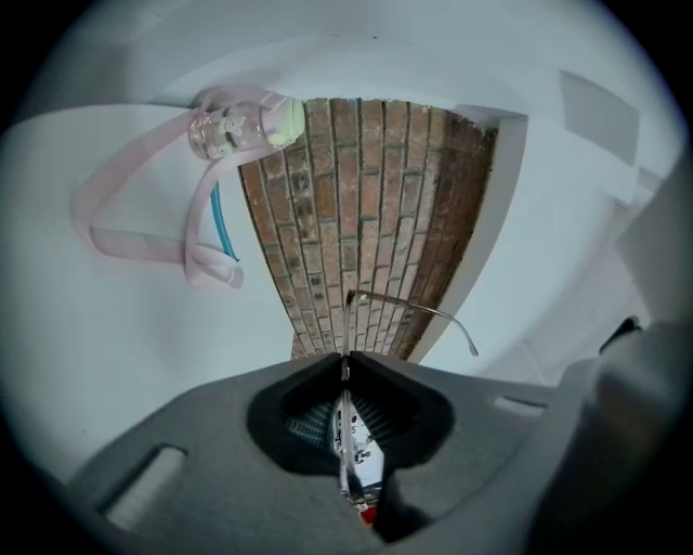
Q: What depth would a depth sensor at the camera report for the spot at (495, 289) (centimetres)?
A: 49.1 cm.
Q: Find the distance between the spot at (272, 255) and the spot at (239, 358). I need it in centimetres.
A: 31.6 cm.
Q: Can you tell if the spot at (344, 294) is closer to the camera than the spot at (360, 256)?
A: No.
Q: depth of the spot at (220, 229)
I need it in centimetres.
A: 27.4 cm.
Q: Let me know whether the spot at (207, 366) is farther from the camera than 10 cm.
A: Yes.
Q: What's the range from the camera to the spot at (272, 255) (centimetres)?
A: 50.0 cm.
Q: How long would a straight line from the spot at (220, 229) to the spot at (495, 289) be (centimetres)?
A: 85.5 cm.
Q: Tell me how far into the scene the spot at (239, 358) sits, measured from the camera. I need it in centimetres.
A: 32.1 cm.
